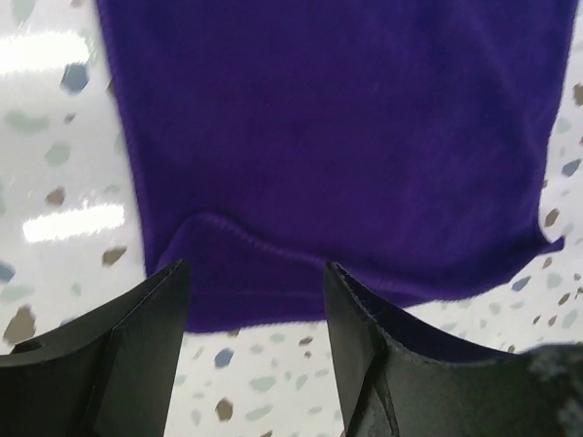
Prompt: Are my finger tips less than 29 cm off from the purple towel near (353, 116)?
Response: yes

